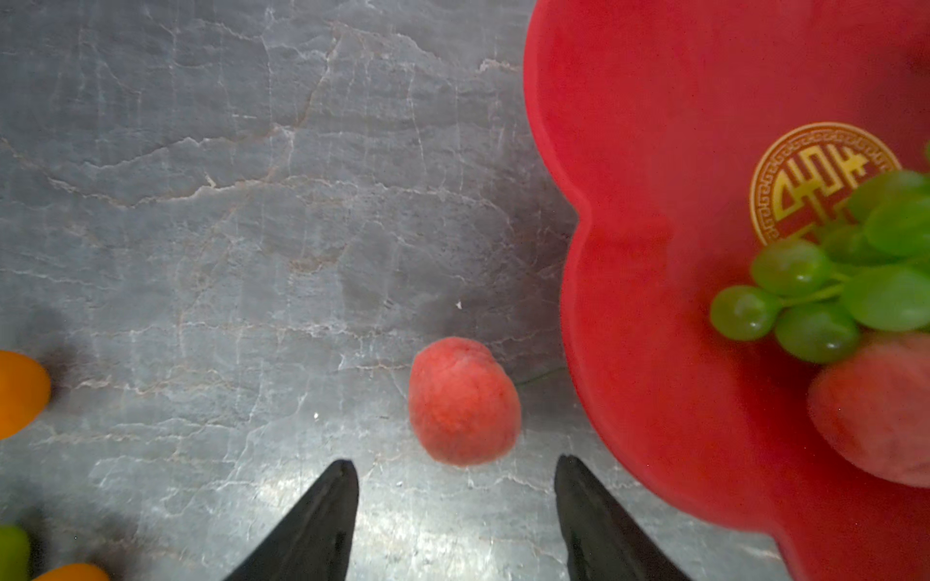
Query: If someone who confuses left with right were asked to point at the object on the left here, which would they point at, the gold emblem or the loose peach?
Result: The gold emblem
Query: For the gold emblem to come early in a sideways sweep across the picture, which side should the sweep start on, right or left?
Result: Right
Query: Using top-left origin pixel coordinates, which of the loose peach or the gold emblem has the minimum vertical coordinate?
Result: The gold emblem
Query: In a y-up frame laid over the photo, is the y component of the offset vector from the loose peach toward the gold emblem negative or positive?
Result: Positive
